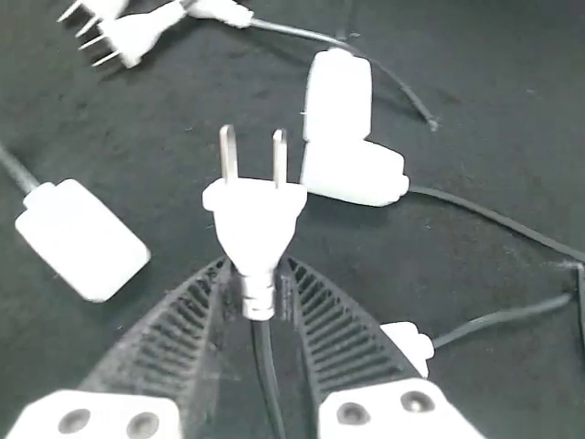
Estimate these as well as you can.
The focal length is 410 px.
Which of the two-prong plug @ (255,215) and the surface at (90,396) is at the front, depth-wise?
surface at (90,396)
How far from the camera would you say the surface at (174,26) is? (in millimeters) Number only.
234
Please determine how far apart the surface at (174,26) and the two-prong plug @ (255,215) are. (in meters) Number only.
0.176
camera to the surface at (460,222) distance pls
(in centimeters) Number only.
24.4
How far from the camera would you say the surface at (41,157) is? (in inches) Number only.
8.0
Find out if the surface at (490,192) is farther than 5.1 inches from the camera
yep
